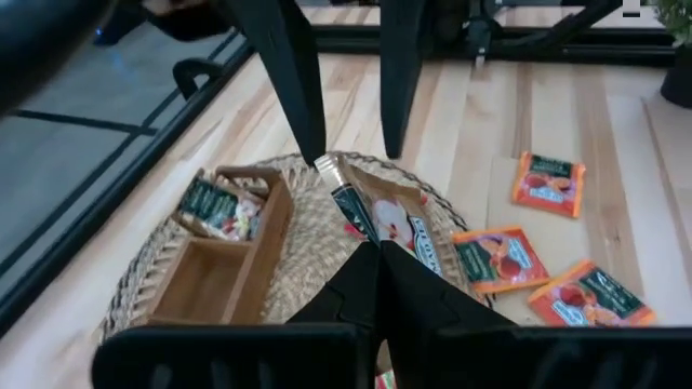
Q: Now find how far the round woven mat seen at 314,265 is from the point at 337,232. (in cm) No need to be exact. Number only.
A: 4
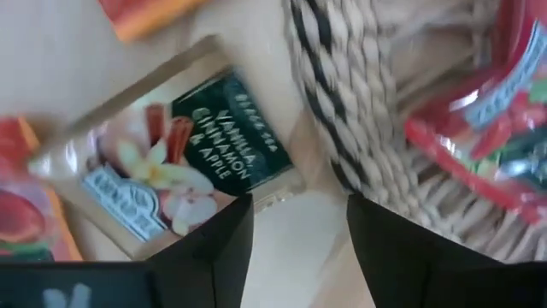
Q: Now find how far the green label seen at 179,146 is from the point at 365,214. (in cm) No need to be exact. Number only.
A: 7
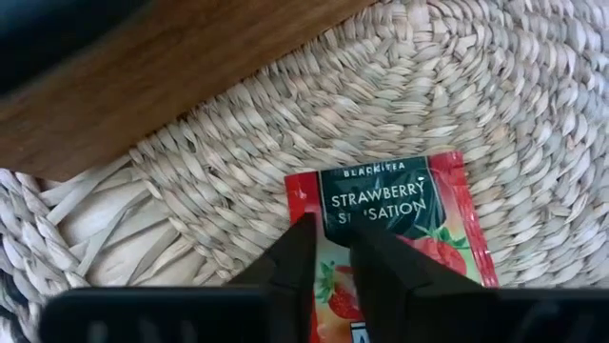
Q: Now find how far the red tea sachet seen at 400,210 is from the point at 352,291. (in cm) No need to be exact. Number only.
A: 3
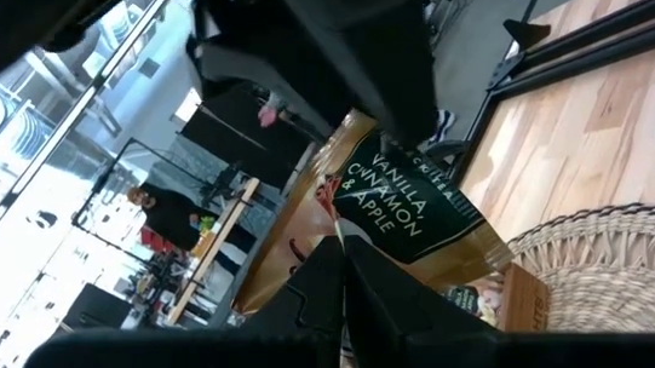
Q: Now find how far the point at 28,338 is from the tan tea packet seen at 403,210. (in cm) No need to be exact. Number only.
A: 447
